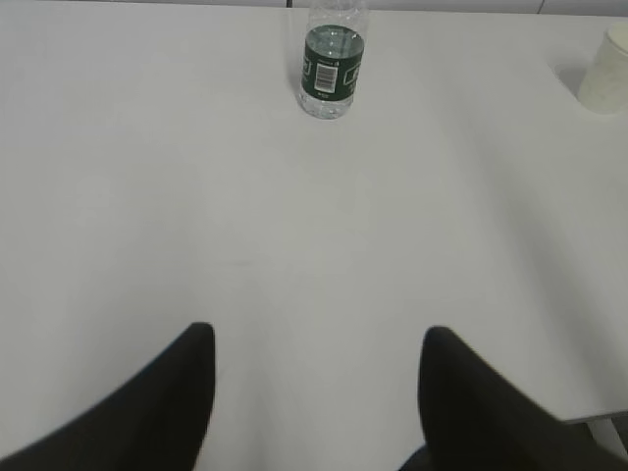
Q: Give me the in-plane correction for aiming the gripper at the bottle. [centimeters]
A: 1.7 cm to the right / 8.0 cm up.
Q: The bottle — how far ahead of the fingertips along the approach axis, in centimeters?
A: Approx. 40.4 cm.
